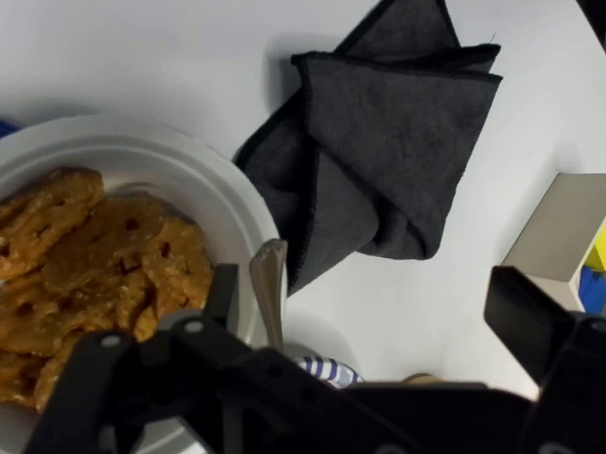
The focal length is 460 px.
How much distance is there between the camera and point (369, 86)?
0.284 m

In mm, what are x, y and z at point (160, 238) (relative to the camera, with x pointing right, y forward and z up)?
(-64, 203, -5)

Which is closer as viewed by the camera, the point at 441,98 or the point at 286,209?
the point at 286,209

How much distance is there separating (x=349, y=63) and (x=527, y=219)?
0.274 meters

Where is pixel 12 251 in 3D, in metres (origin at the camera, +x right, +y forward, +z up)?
(-0.116, 0.178, -0.010)

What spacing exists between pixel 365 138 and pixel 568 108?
0.308 m

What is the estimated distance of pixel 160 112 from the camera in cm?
23.8

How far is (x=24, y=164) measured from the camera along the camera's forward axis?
16.1 cm

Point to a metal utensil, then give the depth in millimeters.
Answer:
(267, 286), 193 millimeters

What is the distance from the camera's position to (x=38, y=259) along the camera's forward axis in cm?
18.8

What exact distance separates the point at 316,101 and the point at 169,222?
109 mm

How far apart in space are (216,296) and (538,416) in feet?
0.271

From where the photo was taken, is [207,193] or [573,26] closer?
[207,193]

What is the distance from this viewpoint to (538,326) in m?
0.133

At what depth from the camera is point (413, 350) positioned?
1.230 ft

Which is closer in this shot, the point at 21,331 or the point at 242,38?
the point at 21,331

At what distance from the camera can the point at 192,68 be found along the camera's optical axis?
0.247 metres

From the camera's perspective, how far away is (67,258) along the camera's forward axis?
190mm
